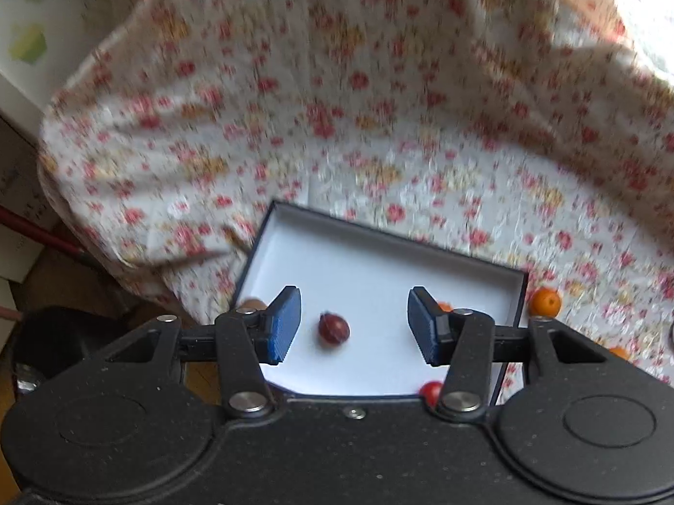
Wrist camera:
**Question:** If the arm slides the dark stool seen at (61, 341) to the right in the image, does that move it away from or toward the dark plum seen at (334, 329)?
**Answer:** toward

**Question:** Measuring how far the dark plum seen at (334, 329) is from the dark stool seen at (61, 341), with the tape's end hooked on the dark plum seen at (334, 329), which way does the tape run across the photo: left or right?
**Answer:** left

